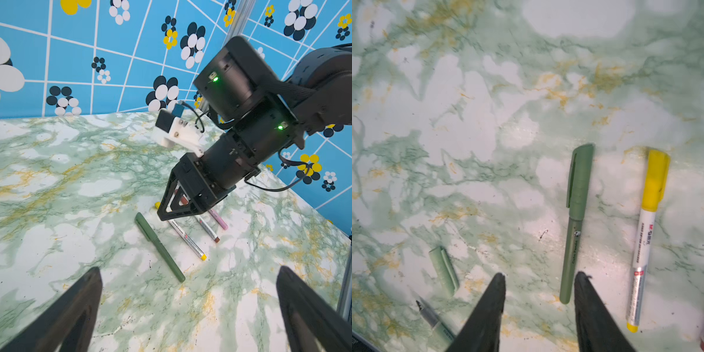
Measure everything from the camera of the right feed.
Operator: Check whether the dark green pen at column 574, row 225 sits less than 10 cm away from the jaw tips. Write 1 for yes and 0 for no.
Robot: 1
